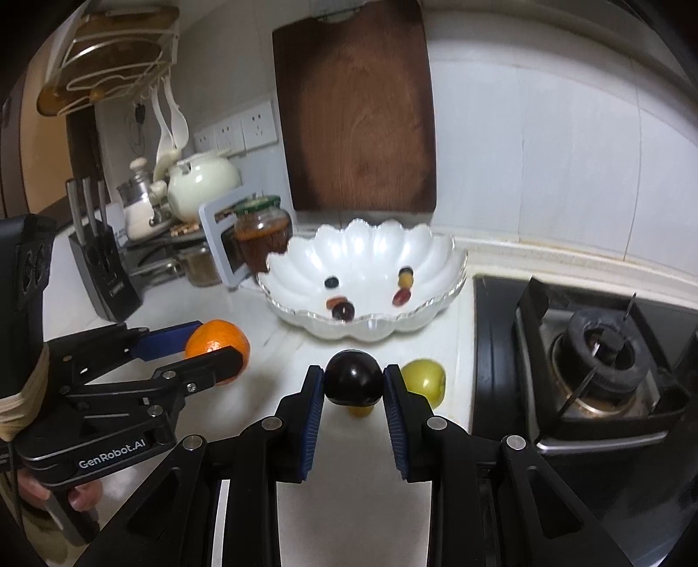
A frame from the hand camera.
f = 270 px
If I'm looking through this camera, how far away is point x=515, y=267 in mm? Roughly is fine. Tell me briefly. Looks like 419 mm.
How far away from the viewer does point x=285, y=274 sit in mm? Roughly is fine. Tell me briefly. Around 405 mm.
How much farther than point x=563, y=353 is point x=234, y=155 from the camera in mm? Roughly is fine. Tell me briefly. Looks like 280 mm.
